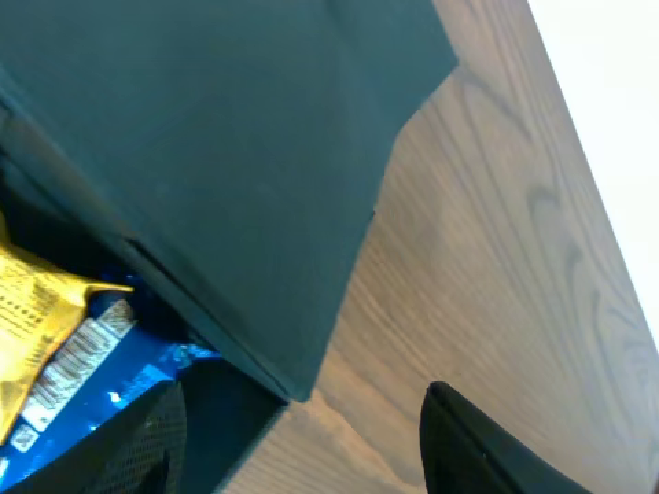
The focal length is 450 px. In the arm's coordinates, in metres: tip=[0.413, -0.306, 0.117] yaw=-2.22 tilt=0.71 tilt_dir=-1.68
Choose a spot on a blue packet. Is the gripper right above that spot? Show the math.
Blue packet: pixel (114, 358)
Going straight down, the gripper lands at: (192, 337)
Offset right in the picture ≈ -0.017 m
Offset up in the picture ≈ -0.011 m
Picture right, in the arm's axes = (cos(yaw), sin(yaw)) = (cos(-2.22), sin(-2.22)) = (-0.605, -0.797)
Picture up, in the arm's axes = (-sin(yaw), cos(yaw)) = (0.797, -0.605)
Move = offset right * picture right + offset up * picture up = -0.017 * (-0.605, -0.797) + (-0.011) * (0.797, -0.605) = (0.002, 0.020) m
New position = tip + move = (0.413, -0.306) + (0.002, 0.020) = (0.415, -0.286) m
Length of the move = sqrt(0.002^2 + 0.020^2) = 0.02010 m
Lined up (within 0.02 m)? 0.02010 >= 0.02, so no
